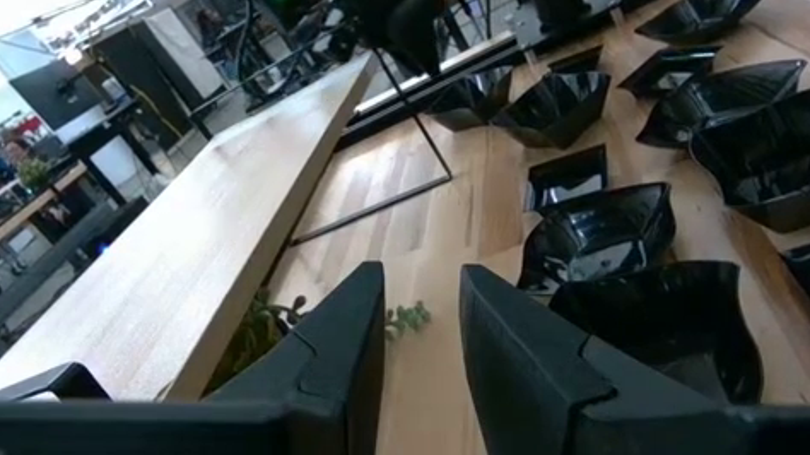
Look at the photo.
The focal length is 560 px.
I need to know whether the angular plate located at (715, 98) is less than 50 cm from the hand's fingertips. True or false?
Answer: True.
